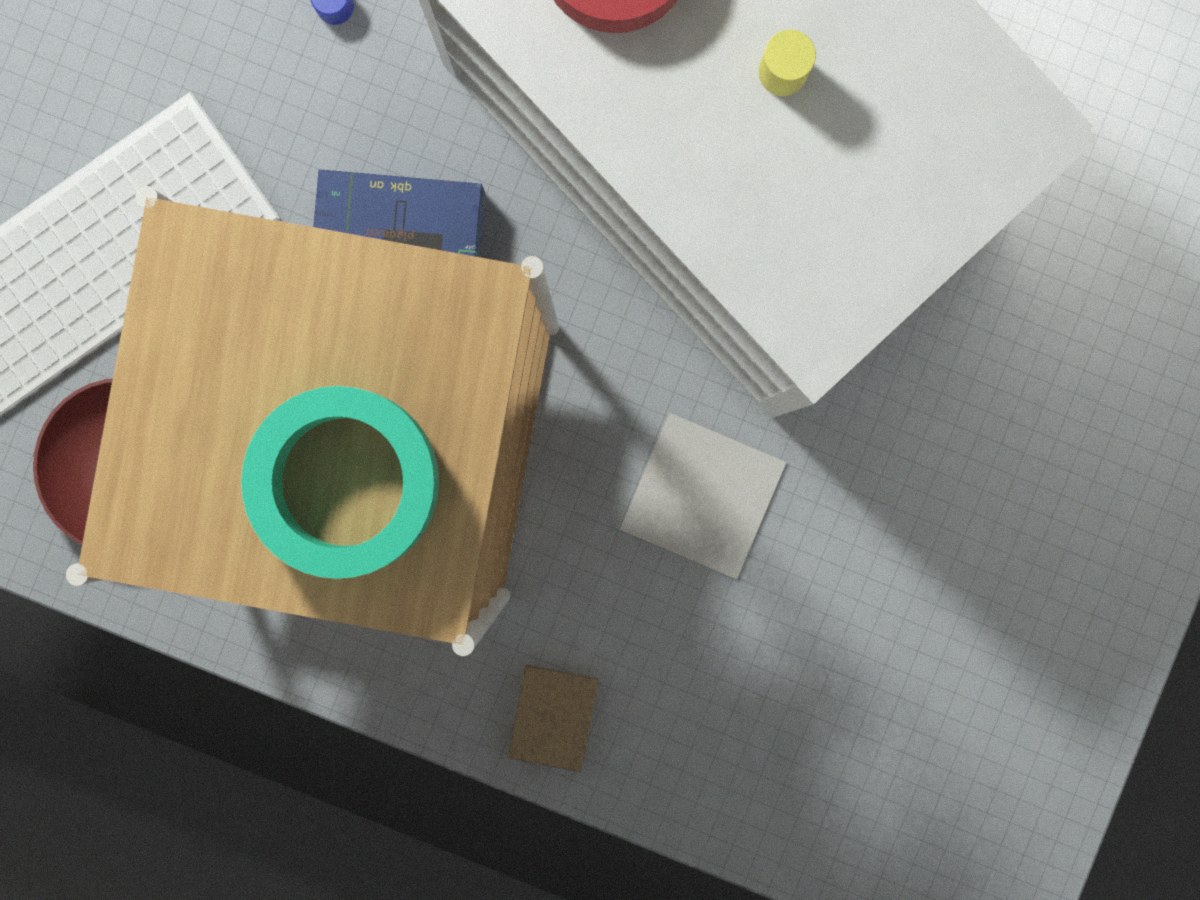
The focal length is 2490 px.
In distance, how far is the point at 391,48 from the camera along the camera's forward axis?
2096 mm

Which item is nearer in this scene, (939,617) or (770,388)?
(770,388)

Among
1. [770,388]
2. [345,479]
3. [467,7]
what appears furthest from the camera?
[770,388]

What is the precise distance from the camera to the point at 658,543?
6.848ft

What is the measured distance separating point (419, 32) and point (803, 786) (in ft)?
2.336

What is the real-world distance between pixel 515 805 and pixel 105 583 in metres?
1.019

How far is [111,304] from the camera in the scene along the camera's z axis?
207.7cm

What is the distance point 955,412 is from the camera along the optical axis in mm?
2093

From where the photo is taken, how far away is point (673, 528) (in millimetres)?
2087

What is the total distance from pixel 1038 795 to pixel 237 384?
0.905 m

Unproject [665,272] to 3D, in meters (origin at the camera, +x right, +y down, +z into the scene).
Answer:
(0.051, -0.139, 1.945)

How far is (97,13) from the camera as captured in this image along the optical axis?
2.096 meters

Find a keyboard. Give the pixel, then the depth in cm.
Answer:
(96, 242), 207.7 cm

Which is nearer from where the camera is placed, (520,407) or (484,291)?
(484,291)

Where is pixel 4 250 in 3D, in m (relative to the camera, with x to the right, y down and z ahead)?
(-0.497, -0.167, 2.077)

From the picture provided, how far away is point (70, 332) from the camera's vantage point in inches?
81.87

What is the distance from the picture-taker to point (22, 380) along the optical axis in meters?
2.079

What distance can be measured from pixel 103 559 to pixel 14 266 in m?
0.663
